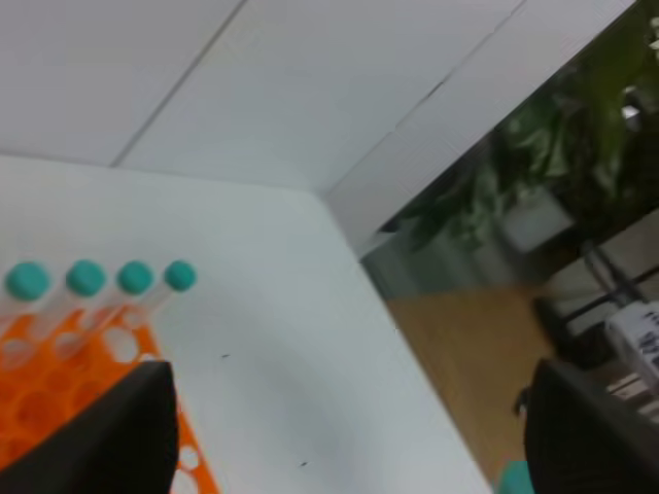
How much does the wrist need to advance for the fingertips to be even with the test tube at [85, 277]? Give it in cm. Leave out the unit. -> 21.9
How much does the wrist need to advance for the fingertips to be even with the teal-green cap at [26, 282]? Give it in cm. Leave out the unit. -> 19.2
How much does the wrist need to advance for the fingertips to be even with the teal cap at [179, 275]? Give it in cm. Leave out the unit. -> 27.5
I'm aiming for the teal cap at [179, 275]: left or right from here? -> left
am i left of the teal-green cap at [26, 282] -> no
Where's the test tube at [85, 277] relative to the claw, left or right? -> left
